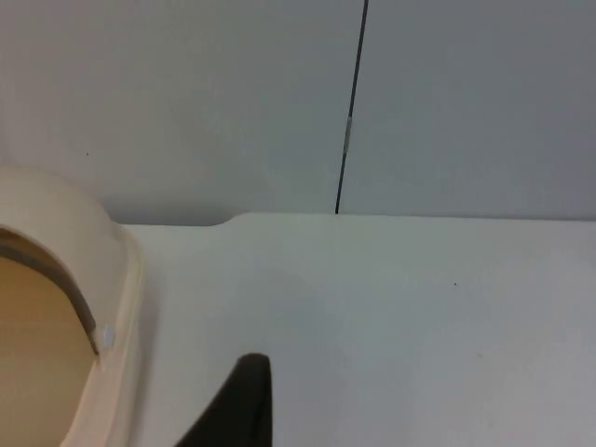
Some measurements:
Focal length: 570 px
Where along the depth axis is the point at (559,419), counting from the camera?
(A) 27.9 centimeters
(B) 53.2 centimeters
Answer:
(B)
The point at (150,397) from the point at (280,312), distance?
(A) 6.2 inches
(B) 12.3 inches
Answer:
(A)
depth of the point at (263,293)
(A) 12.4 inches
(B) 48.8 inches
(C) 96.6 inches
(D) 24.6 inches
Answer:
(D)
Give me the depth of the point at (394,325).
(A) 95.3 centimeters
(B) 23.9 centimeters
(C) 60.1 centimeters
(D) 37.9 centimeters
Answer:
(C)
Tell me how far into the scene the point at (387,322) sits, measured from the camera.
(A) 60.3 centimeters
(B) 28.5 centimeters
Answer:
(A)
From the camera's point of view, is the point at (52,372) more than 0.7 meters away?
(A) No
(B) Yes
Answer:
(A)
